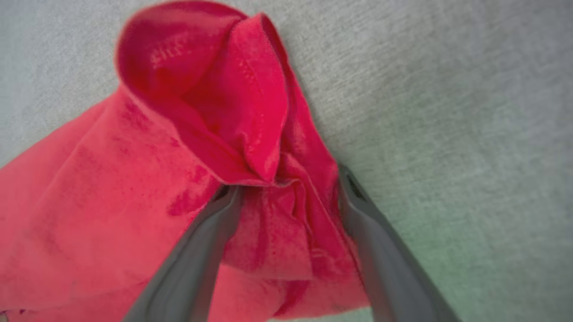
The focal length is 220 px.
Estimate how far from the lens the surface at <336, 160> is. 9.0 centimeters
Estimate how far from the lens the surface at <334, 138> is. 8.9 centimeters
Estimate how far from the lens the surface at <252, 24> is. 8.1 centimeters
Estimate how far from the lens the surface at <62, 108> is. 13.7 centimeters
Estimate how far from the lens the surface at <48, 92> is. 14.3 centimeters
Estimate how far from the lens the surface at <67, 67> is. 13.4 centimeters
